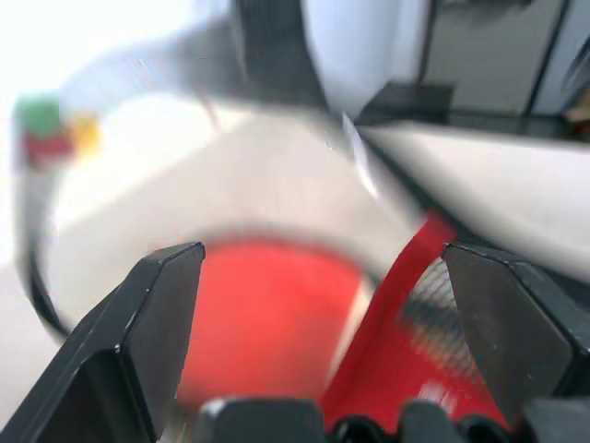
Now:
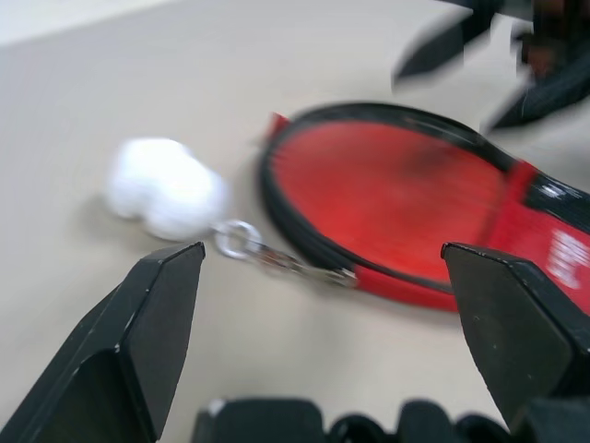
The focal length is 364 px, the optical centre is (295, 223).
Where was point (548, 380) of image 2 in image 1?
on the gripper
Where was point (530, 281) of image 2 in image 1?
on the gripper
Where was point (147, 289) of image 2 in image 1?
on the gripper
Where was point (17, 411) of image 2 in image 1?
on the gripper
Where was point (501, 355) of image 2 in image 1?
on the gripper
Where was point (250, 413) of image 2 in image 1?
on the gripper
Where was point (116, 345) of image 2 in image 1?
on the gripper
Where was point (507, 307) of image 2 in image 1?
on the gripper
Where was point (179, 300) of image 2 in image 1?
on the gripper
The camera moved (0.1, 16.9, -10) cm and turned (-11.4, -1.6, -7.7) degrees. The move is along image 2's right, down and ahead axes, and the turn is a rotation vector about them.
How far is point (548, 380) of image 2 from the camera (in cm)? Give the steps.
Match in image 1: it moves with the camera, so can't triangulate
Estimated depth ≈ 6.3 cm
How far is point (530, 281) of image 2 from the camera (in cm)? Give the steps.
Match in image 1: it moves with the camera, so can't triangulate
Estimated depth ≈ 7.2 cm
